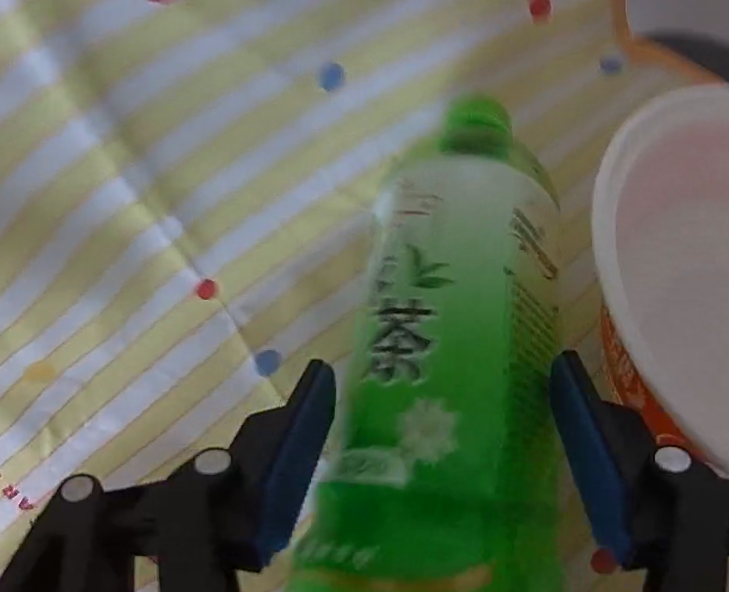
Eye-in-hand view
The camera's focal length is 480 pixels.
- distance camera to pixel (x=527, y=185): 14.6 centimeters
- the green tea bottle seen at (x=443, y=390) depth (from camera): 10.9 centimeters
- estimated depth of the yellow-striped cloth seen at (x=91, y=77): 11.4 centimeters
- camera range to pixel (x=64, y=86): 10.9 centimeters
